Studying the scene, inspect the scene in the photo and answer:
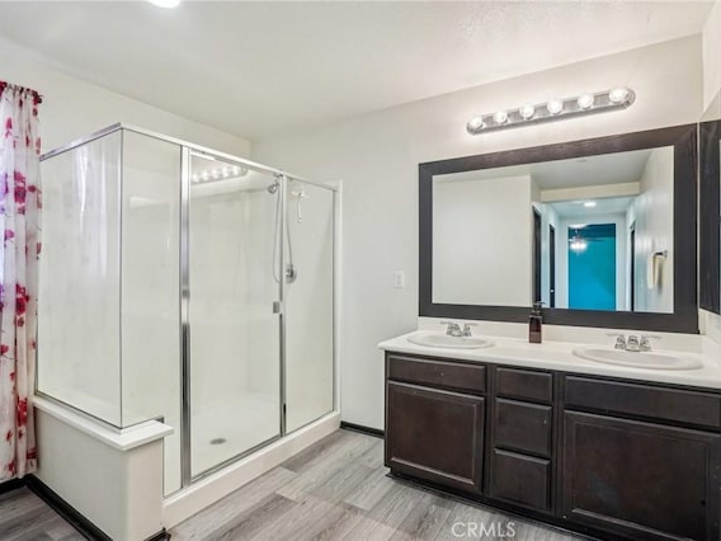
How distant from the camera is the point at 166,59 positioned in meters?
2.25

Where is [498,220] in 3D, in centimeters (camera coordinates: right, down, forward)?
(90, -33, 252)

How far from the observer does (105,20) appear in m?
1.91

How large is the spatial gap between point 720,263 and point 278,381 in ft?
8.47

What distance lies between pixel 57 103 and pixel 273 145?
1622mm

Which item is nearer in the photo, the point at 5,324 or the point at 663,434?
the point at 663,434

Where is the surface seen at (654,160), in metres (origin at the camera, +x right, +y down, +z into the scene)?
(1.60, -0.60, 2.09)

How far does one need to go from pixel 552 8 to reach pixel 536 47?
0.33 meters

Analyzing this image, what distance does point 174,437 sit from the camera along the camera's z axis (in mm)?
2185

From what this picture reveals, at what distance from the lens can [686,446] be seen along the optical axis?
5.24 feet

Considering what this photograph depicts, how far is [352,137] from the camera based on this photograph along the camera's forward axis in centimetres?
313

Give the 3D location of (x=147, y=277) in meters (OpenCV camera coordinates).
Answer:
(-1.21, 0.04, 2.20)

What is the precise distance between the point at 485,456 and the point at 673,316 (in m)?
1.24

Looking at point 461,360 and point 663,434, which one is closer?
point 663,434

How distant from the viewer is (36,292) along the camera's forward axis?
7.49ft

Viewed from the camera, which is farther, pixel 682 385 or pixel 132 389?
pixel 132 389

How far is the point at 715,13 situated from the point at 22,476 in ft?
14.1

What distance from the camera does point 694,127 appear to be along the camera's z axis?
1980 millimetres

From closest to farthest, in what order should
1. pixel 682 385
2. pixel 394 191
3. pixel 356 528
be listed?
pixel 682 385 < pixel 356 528 < pixel 394 191

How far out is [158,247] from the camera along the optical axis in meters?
2.25

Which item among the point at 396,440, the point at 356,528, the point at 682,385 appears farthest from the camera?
the point at 396,440

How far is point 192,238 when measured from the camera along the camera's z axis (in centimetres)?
243

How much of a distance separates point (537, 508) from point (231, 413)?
2095 millimetres
